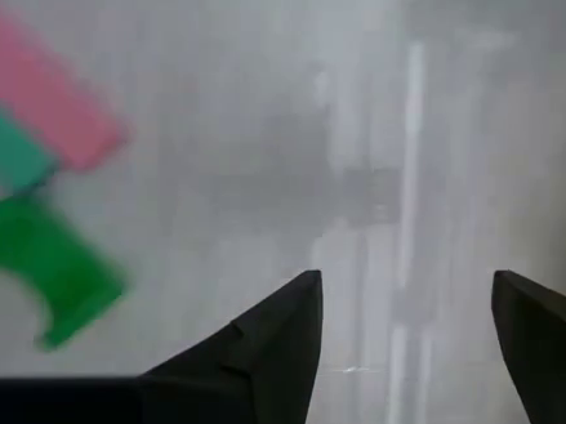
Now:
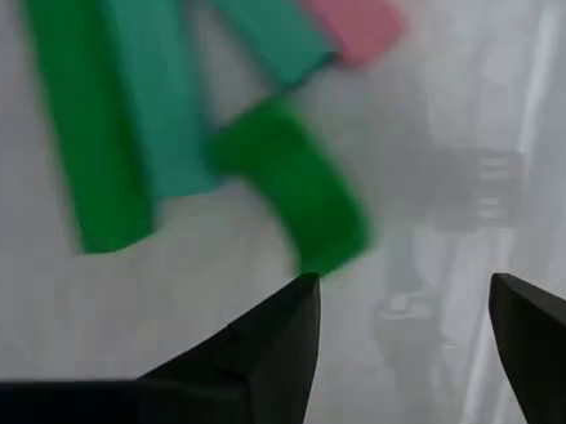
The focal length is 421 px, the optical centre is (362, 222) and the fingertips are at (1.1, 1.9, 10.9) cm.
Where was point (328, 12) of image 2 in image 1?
[46, 131]
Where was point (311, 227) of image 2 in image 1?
[59, 287]
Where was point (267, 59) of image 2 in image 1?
out of view
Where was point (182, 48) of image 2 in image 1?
out of view
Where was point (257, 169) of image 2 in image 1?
[5, 252]
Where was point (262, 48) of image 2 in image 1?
out of view
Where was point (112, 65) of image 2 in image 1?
out of view
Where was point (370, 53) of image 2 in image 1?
[94, 156]
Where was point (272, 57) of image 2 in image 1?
[3, 168]
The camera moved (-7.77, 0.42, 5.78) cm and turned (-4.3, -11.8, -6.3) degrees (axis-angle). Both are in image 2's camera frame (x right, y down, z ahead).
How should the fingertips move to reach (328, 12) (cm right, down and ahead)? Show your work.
Match in image 1: (46, 131)
Lens distortion: small
Corrected for the turn = (46, 131) rotated by (4.3, 11.8, 6.3) degrees = (172, 83)
Shift in x = 172 - 328 = -156 px
Pixels from centre = 172 - 362 = -190 px
Depth = (focal length * move right - pixels from centre * move ahead) / shift = (421 * (-7.77) - (-190) * 5.78) / (-156) = (-3271.17 - (-1098.2)) / (-156) = -2172.97 / (-156) = 13.9 cm
Right of the camera = (x - centre x) * depth / focal length = (328 - 362) * 13.9 / 421 = -1.1 cm
Down from the camera = (y - centre y) * depth / focal length = (12 - 222) * 13.9 / 421 = -6.9 cm
From the fingertips = (right, down, depth) - fingertips = (-1.1, -6.9, 13.9) - (1.1, 1.9, 10.9) = (-2.2, -8.8, 3.0) cm
Would the fingertips close on that exact spot? no
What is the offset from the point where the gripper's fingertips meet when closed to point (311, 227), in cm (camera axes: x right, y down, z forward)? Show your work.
Match in image 1: (59, 287)
Lens distortion: small
Corrected for the turn = (59, 287) rotated by (4.3, 11.8, 6.3) degrees = (173, 224)
Shift in x = 173 - 311 = -138 px
Pixels from centre = 173 - 362 = -189 px
Depth = (focal length * move right - pixels from centre * move ahead) / shift = (421 * (-7.77) - (-189) * 5.78) / (-138) = (-3271.17 - (-1092.42)) / (-138) = -2178.75 / (-138) = 15.8 cm
Right of the camera = (x - centre x) * depth / focal length = (311 - 362) * 15.8 / 421 = -1.9 cm
Down from the camera = (y - centre y) * depth / focal length = (227 - 222) * 15.8 / 421 = 0.2 cm
From the fingertips = (right, down, depth) - fingertips = (-1.9, 0.2, 15.8) - (1.1, 1.9, 10.9) = (-3.0, -1.7, 4.9) cm
Would the fingertips close on that exact spot? no
